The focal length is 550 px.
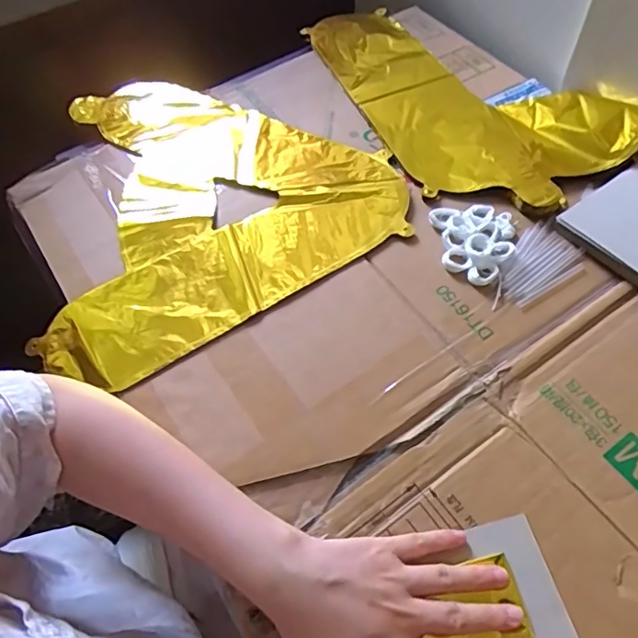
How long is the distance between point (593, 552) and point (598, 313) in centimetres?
20.3

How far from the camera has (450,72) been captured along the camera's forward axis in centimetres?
67.4

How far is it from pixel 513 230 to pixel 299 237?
207 millimetres

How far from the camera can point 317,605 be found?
326 millimetres

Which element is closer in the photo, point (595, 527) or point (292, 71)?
point (595, 527)

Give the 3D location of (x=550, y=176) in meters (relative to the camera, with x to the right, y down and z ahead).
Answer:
(0.235, -0.144, 0.555)

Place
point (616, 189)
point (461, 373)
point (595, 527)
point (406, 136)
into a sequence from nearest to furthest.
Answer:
point (595, 527) < point (461, 373) < point (616, 189) < point (406, 136)

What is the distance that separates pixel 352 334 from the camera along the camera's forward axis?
18.69 inches

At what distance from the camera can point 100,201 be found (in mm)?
585

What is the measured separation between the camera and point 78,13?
1003 millimetres

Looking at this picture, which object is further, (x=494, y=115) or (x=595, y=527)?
(x=494, y=115)

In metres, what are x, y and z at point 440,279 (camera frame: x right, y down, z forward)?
(0.112, -0.037, 0.503)

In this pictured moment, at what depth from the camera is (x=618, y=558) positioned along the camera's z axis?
371 millimetres

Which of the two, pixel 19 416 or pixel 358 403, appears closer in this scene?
pixel 19 416

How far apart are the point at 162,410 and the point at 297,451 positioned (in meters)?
0.12

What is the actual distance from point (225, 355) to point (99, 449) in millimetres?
141

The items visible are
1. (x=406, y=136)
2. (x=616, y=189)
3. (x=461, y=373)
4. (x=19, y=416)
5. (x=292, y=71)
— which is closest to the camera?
(x=19, y=416)

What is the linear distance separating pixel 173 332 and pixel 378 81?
0.41m

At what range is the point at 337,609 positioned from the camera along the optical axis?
329mm

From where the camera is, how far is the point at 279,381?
460 millimetres

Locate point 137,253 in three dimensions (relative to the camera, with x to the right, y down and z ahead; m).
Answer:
(-0.178, -0.065, 0.537)

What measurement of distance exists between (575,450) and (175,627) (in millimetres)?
346

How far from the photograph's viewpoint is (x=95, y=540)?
523 mm
